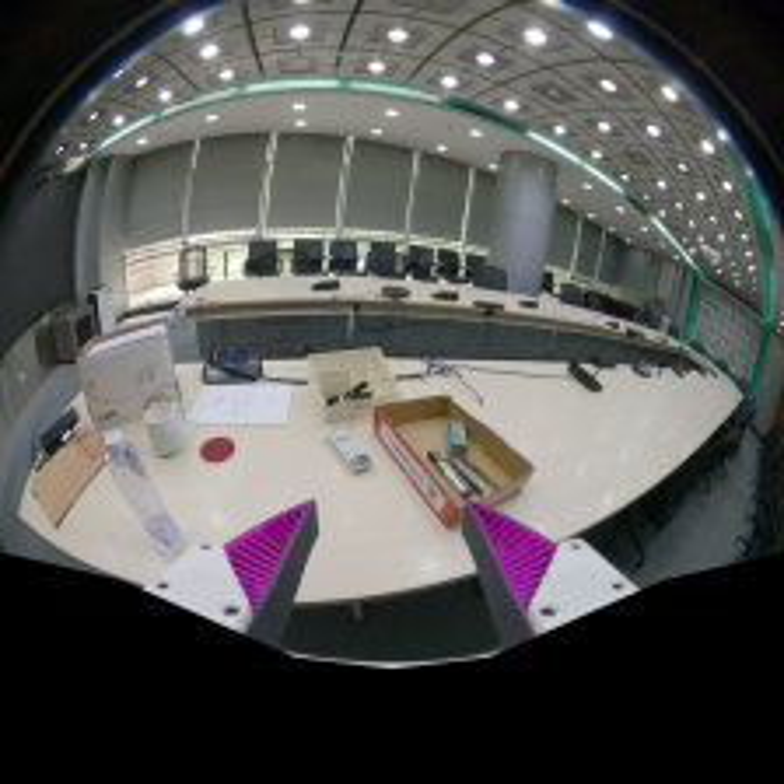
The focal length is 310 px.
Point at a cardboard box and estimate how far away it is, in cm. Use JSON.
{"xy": [330, 372], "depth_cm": 82.7}
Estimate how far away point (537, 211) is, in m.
3.669
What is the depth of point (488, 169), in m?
4.875
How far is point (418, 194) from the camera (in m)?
4.976
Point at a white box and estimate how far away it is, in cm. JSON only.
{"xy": [145, 362], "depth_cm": 59.2}
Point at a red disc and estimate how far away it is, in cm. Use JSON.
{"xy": [215, 449], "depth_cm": 61.8}
